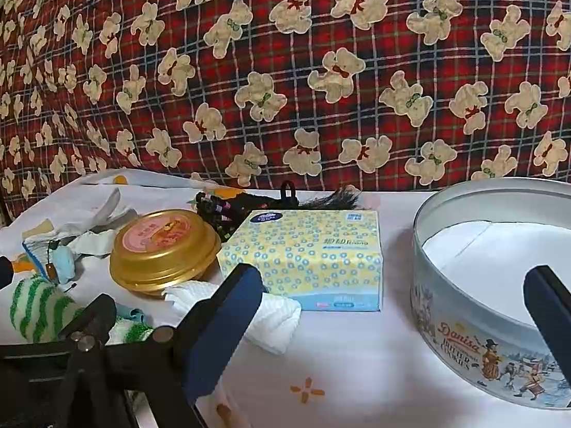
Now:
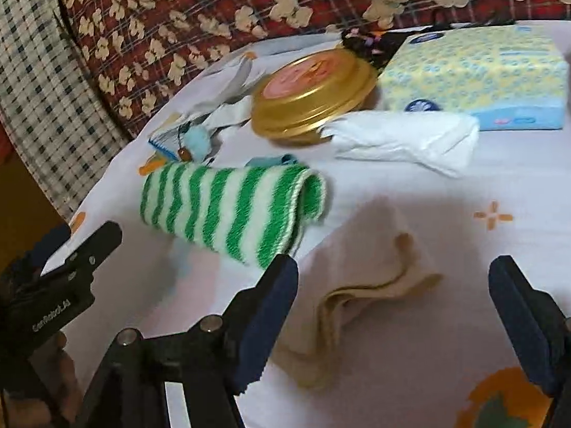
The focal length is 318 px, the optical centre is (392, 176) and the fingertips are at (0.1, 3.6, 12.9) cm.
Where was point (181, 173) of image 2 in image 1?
[47, 296]
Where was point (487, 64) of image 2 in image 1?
[309, 257]
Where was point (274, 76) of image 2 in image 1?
[135, 223]
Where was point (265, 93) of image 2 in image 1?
[124, 240]
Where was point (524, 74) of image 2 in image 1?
[342, 267]
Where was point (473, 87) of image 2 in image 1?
[296, 275]
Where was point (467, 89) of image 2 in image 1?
[291, 276]
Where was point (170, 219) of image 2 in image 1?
[36, 334]
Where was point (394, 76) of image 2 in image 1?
[229, 257]
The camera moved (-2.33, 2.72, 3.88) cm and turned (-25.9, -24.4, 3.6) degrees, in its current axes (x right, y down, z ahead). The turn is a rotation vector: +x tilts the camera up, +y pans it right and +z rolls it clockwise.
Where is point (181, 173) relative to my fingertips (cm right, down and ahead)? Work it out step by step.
In image 1: (47, 296)
Lens distortion: too large to triangulate
Depth ~ 21.5 cm
Right of the camera ~ -17.0 cm
Down from the camera ~ -0.2 cm
Offset = (right, down, depth) - fingertips = (-17.0, -0.2, 21.5) - (0.1, 3.6, 12.9) = (-17.1, -3.8, 8.6) cm
Between the fingers? no
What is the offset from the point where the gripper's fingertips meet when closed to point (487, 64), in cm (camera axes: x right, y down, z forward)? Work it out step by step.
In image 1: (309, 257)
Lens distortion: too large to triangulate
Depth ~ 19.1 cm
Right of the camera ~ 6.2 cm
Down from the camera ~ -7.2 cm
Offset = (right, down, depth) - fingertips = (6.2, -7.2, 19.1) - (0.1, 3.6, 12.9) = (6.1, -10.8, 6.2) cm
Between the fingers? no
